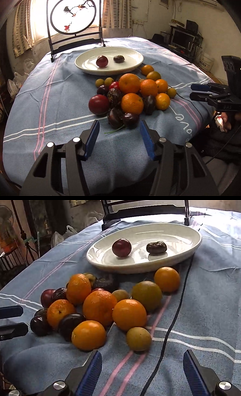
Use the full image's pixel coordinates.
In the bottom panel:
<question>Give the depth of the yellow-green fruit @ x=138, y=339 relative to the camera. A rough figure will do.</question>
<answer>About 6 inches from the camera.</answer>
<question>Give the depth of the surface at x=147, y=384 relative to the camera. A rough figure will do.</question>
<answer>About 5 inches from the camera.</answer>
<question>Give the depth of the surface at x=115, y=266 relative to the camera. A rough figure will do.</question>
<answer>About 11 inches from the camera.</answer>
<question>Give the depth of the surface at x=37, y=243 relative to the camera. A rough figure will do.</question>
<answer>About 70 inches from the camera.</answer>
